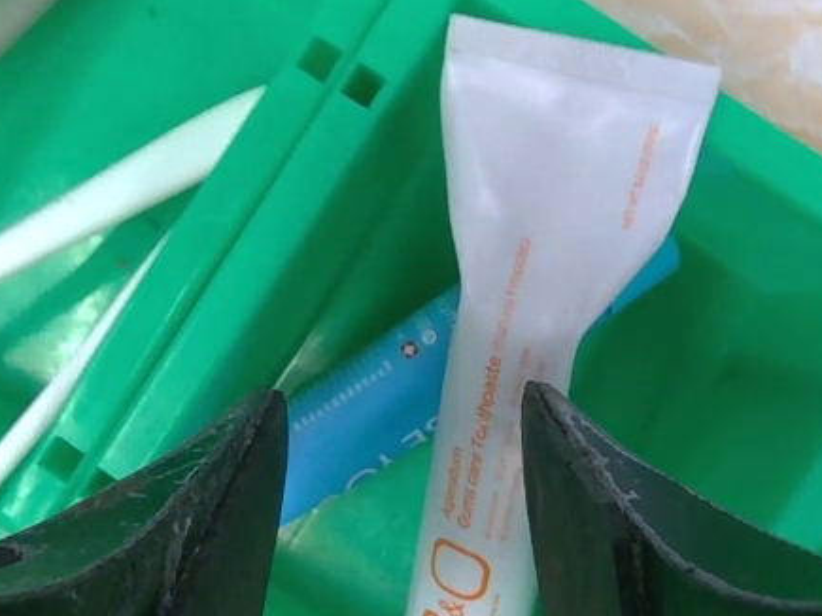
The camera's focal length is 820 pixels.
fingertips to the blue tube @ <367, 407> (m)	0.045
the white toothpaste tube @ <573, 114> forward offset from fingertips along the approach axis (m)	0.036
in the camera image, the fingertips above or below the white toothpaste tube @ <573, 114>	below
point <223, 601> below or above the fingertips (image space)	below
